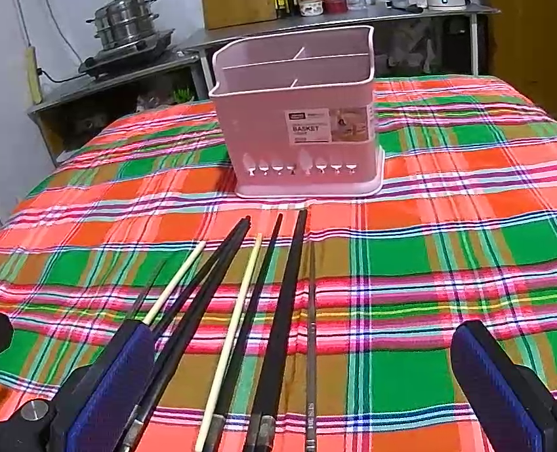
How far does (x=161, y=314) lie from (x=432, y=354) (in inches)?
7.66

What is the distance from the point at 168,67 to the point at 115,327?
3.991ft

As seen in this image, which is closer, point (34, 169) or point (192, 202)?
point (192, 202)

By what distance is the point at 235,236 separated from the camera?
1.150 feet

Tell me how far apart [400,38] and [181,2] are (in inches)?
39.27

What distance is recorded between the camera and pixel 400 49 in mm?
1594

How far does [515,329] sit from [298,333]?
0.456 ft

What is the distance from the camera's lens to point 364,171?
362mm

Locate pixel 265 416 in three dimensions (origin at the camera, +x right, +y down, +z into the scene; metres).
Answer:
(-0.008, 0.107, 0.209)

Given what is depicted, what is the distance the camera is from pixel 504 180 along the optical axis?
338 mm

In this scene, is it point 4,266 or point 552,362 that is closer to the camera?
point 552,362

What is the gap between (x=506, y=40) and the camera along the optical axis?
4.348 feet

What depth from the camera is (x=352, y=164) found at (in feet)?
1.176

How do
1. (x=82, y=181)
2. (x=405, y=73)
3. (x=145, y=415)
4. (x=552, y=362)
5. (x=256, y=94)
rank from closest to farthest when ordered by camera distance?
1. (x=552, y=362)
2. (x=145, y=415)
3. (x=256, y=94)
4. (x=82, y=181)
5. (x=405, y=73)

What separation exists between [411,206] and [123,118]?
2.109 feet

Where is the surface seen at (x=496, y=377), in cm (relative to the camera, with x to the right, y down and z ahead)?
(4.9, 3.5, 7.8)

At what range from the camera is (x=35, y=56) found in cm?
131.6

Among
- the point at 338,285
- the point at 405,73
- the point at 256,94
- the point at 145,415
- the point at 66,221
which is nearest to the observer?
the point at 145,415

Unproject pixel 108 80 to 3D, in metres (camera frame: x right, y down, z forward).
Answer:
(-0.627, -0.525, 1.318)

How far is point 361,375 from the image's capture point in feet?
0.716

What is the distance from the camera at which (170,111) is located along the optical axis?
2.354 ft

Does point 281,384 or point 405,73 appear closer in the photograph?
point 281,384

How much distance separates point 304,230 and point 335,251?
4.0cm
